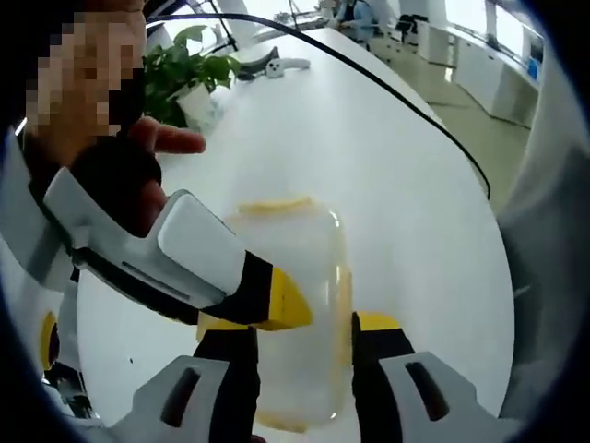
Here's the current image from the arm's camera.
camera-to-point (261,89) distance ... 0.43 metres
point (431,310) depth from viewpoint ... 0.15 metres
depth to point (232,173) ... 0.29 metres
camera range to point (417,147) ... 0.24 metres
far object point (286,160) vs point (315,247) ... point (286,160)
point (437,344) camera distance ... 0.13 metres
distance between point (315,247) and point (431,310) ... 0.14 metres
